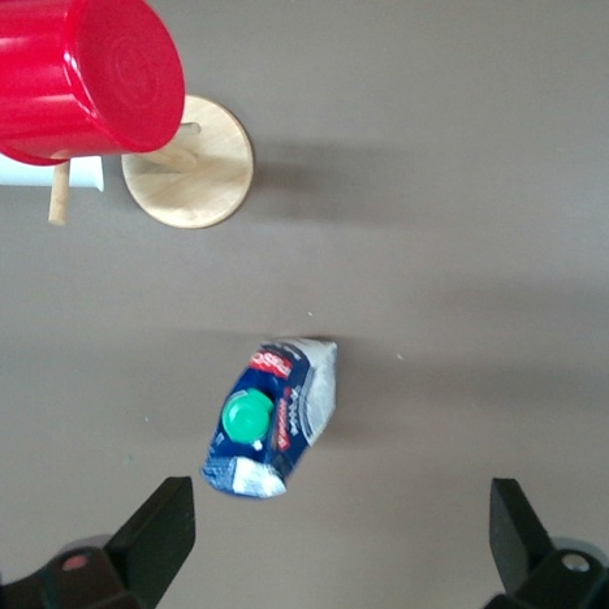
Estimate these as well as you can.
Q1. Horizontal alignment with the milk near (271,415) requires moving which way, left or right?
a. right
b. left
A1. b

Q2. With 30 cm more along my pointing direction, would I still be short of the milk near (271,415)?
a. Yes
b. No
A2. b

